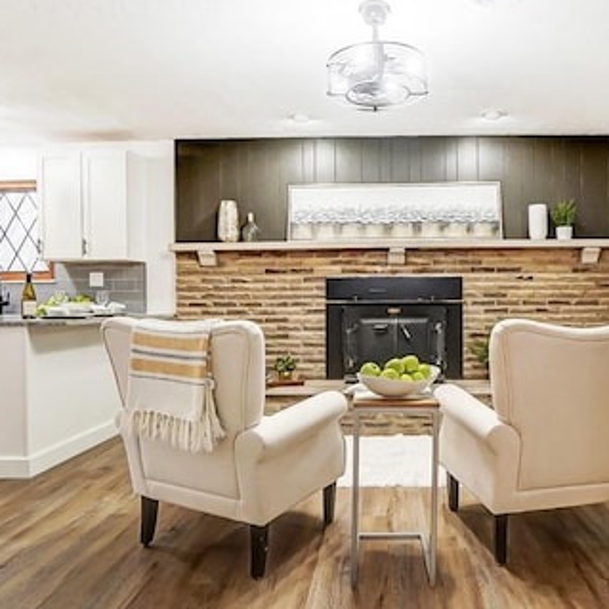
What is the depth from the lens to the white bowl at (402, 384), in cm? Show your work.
Edge pixels: (359, 382), (437, 376)
Actual size parallel to the image plane: about 27.1 cm
Apparent size = sqrt((437 - 359)^2 + (382 - 376)^2) = 78 px
Focal length: about 550 px
Distance = focal length * actual size / apparent size = 550 * 27.1 / 78 = 191.1 cm
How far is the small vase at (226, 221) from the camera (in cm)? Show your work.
Edge pixels: (228, 199), (228, 242)
Actual size parallel to the image plane: about 38.2 cm
Apparent size = 242 - 199 = 43 px
Distance = focal length * actual size / apparent size = 550 * 38.2 / 43 = 488.6 cm
